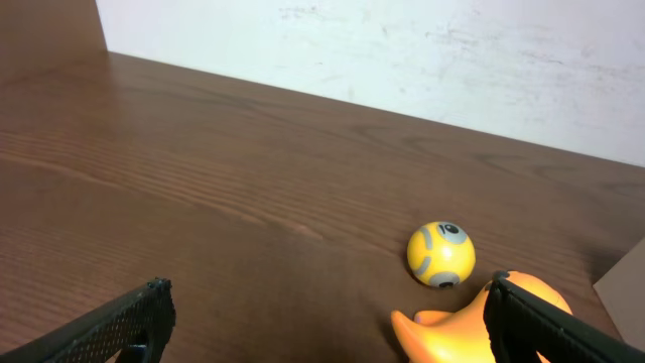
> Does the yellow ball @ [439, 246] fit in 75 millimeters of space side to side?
Yes.
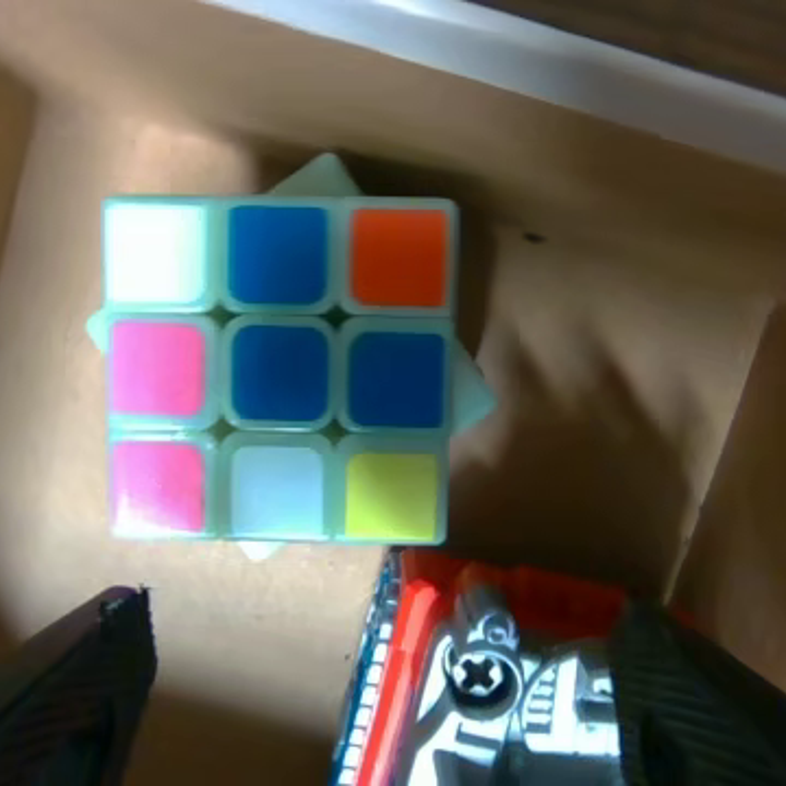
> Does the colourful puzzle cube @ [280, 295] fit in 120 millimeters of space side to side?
Yes.
